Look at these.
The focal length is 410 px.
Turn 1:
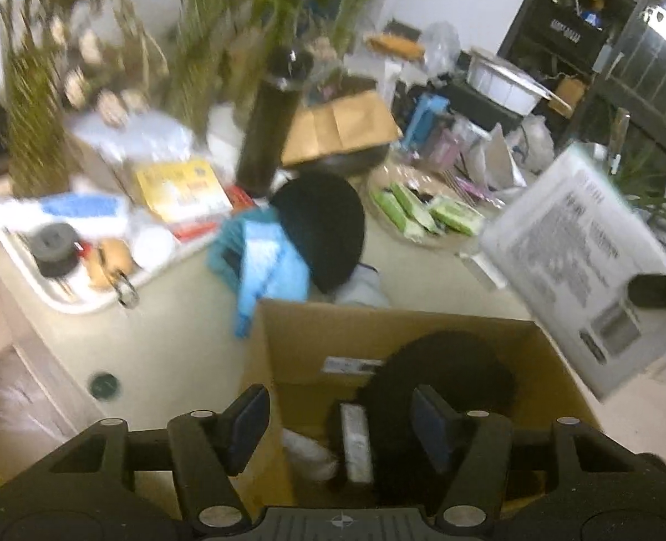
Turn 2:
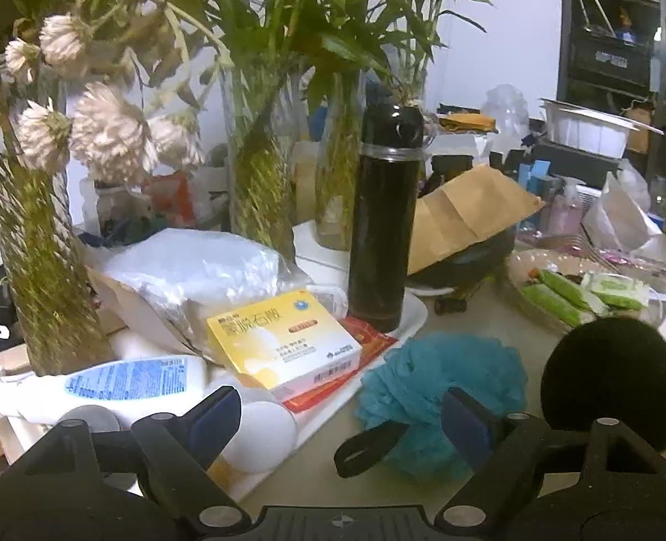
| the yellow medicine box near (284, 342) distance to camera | 35.6 cm. |
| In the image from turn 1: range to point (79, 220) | 42.1 cm. |
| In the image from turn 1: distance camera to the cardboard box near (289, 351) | 29.0 cm. |
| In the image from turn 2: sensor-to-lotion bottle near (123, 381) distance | 28.4 cm. |
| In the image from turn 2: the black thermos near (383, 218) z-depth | 40.4 cm. |
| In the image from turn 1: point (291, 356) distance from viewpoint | 29.3 cm. |
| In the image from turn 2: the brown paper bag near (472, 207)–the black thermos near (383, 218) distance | 17.8 cm. |
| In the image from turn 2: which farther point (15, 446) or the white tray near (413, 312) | The white tray near (413, 312). |
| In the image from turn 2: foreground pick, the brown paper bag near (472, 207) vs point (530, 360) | Point (530, 360). |
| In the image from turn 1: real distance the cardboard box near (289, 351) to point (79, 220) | 32.3 cm. |
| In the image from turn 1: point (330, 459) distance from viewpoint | 33.2 cm. |
